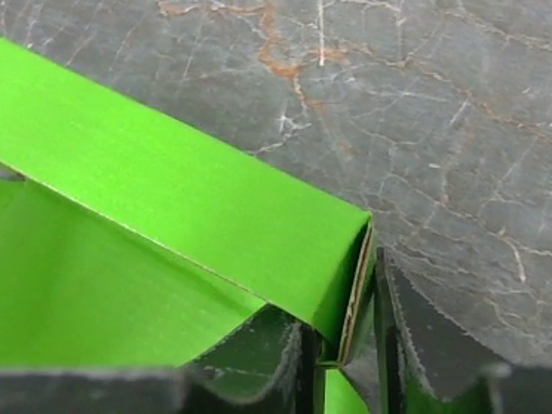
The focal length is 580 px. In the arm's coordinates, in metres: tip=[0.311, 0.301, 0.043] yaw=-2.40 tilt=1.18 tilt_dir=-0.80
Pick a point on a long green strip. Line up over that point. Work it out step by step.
Long green strip: pixel (273, 235)
Going straight down, the gripper lands at: (349, 263)
Gap right in the picture ≈ -0.010 m
Gap up in the picture ≈ -0.004 m
Picture right, in the arm's axes = (cos(yaw), sin(yaw)) = (cos(-2.40), sin(-2.40)) = (-0.737, -0.675)
Picture up, in the arm's axes = (-sin(yaw), cos(yaw)) = (0.675, -0.737)
Move = gap right × picture right + gap up × picture up = -0.010 × (-0.737, -0.675) + (-0.004) × (0.675, -0.737) = (0.005, 0.010) m
Target = tip + move = (0.311, 0.301) + (0.005, 0.010) = (0.316, 0.311) m
Length of the move = √(0.005² + 0.010²) = 0.011 m
Lined up to begin with (within 0.02 m)? 0.011 < 0.02, so yes
